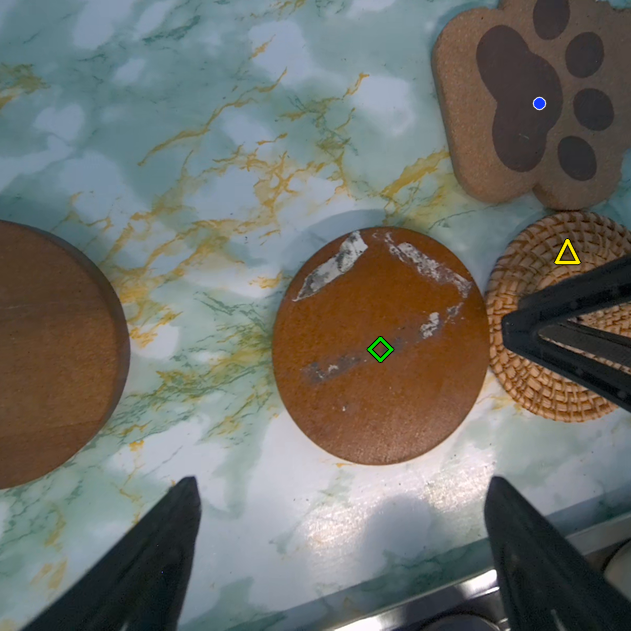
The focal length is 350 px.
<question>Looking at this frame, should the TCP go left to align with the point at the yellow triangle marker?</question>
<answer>Nope</answer>
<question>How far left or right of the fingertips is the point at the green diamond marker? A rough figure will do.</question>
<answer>Right: 2 cm</answer>
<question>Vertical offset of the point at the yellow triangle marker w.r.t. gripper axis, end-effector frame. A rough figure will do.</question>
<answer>Up: 2 cm</answer>
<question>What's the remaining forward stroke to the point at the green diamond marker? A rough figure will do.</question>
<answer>~8 cm</answer>
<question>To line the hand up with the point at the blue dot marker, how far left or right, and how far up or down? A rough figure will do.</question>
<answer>Right: 11 cm, then up: 9 cm</answer>
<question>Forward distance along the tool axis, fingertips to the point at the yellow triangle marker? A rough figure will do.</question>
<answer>~11 cm</answer>
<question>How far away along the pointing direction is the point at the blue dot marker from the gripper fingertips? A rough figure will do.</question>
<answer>~14 cm</answer>
